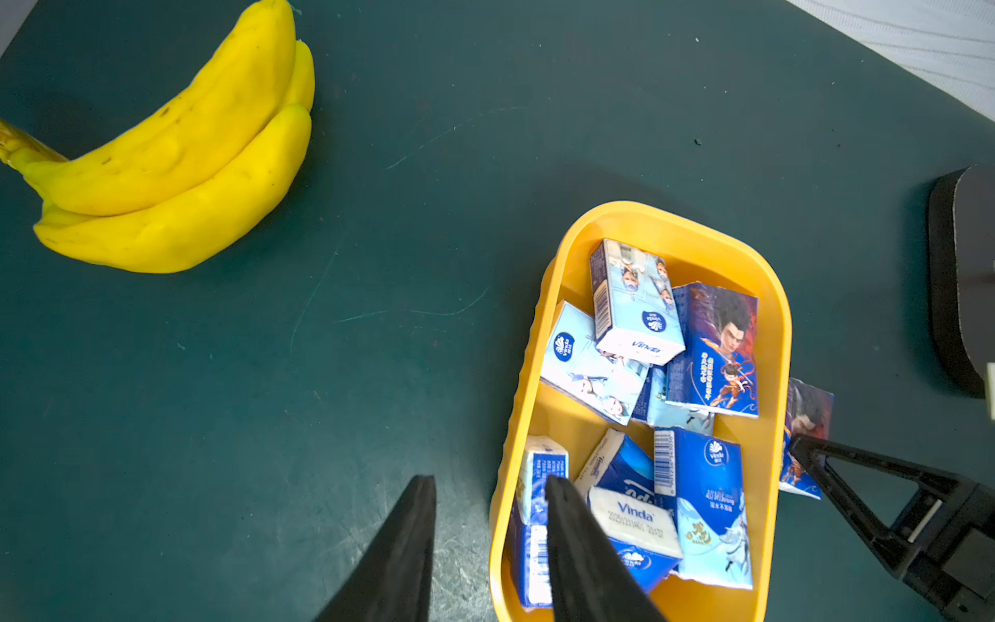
Q: Approach-axis distance from fingertips to the shallow yellow-orange plastic storage box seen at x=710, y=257, please. I need it in centimeters. Return JSON.
A: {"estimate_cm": 17.0}
Q: how far left-right is the shallow yellow-orange plastic storage box relative to the hand
I need it in centimeters. Return JSON. Positive means right.
A: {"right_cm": 15.3}
